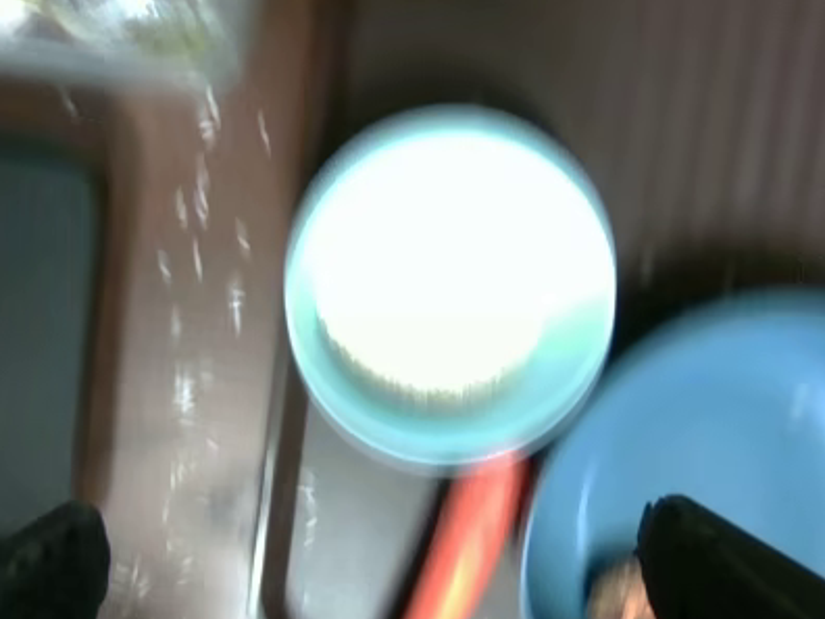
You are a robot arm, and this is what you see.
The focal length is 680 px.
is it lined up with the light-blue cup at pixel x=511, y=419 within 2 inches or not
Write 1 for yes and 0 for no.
0
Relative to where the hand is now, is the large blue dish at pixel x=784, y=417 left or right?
Right.
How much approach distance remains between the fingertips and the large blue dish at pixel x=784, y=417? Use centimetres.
18 centimetres.
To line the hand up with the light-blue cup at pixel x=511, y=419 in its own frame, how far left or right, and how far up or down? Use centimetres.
5 centimetres right / 9 centimetres down.
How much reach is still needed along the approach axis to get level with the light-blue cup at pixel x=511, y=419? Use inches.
6 inches.
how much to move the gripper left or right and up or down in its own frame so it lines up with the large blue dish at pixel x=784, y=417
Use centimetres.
19 centimetres right / 11 centimetres down.
